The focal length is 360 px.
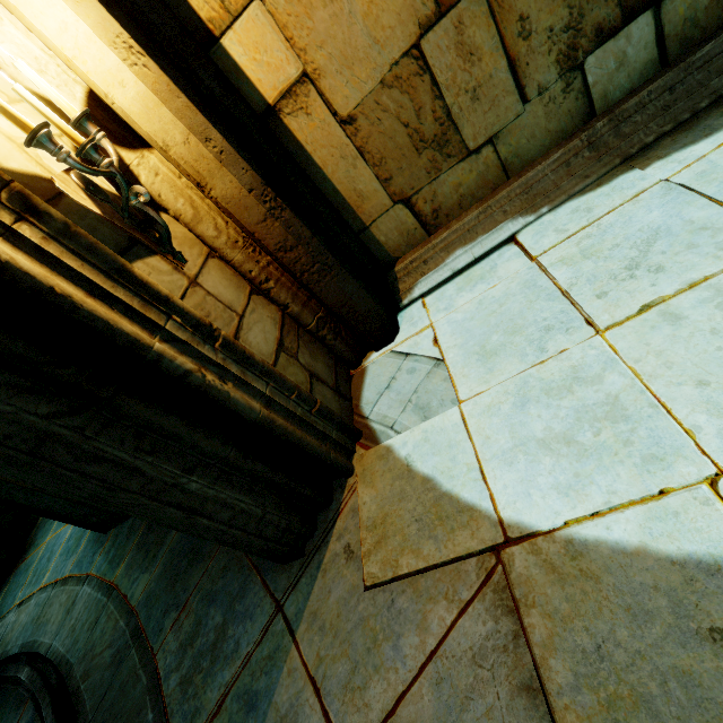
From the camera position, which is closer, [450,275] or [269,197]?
[269,197]

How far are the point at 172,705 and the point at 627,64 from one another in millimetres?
4932

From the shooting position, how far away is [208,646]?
2334mm

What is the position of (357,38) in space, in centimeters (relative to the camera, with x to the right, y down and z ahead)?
(-2, -189, 212)

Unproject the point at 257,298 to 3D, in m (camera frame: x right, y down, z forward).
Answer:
(-0.71, -0.43, 2.46)

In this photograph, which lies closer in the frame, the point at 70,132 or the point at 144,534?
the point at 70,132

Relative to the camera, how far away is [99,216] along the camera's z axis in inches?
67.2

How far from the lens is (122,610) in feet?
10.5

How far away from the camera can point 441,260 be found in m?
2.92

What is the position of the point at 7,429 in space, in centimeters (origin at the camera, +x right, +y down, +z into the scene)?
(-135, 26, 138)

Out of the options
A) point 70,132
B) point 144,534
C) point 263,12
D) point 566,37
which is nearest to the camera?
point 70,132

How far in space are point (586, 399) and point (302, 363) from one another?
1.70m

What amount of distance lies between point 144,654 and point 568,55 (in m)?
5.02

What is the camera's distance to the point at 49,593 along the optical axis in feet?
14.6

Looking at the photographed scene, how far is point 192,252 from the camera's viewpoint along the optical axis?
215 cm

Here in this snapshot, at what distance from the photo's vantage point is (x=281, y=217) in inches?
87.3

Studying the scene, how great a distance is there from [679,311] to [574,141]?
151cm

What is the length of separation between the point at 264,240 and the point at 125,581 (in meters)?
3.50

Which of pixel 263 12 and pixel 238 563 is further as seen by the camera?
pixel 238 563

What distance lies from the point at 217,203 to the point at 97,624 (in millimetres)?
3895

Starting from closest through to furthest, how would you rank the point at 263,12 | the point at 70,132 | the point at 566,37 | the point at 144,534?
the point at 70,132
the point at 263,12
the point at 566,37
the point at 144,534

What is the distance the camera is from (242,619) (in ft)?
7.49

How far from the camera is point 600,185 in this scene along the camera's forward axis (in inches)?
95.0
